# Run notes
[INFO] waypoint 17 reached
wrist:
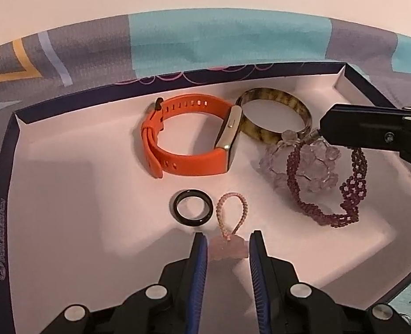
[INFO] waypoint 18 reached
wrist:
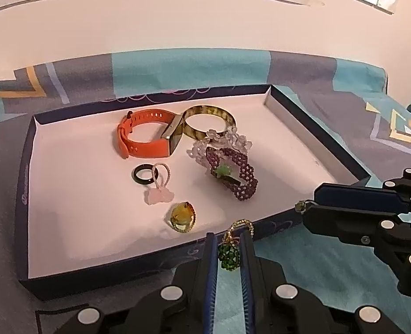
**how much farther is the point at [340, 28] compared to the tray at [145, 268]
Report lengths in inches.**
The point at [340, 28] is farther by 11.3 in.

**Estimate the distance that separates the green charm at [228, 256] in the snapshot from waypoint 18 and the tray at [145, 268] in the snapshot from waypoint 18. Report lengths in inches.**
Close to 2.8 in.

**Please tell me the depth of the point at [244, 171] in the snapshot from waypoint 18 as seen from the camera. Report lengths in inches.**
Somewhere near 9.8 in.

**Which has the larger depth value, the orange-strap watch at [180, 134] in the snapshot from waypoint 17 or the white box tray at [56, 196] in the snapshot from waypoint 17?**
It's the orange-strap watch.

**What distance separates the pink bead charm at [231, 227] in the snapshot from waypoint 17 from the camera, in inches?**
Around 5.8 in.

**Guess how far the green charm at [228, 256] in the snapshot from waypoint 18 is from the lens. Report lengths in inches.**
The camera is 4.6 in from the green charm at [228, 256] in the snapshot from waypoint 18.

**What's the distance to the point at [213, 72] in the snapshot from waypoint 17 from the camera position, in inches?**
8.0 in, roughly.

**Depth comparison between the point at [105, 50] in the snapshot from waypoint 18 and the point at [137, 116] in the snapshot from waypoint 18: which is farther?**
Looks like the point at [105, 50] in the snapshot from waypoint 18.

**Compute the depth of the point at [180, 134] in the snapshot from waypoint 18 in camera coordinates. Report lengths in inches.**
Depth: 11.1 in.

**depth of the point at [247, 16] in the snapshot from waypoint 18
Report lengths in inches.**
15.1 in or so.

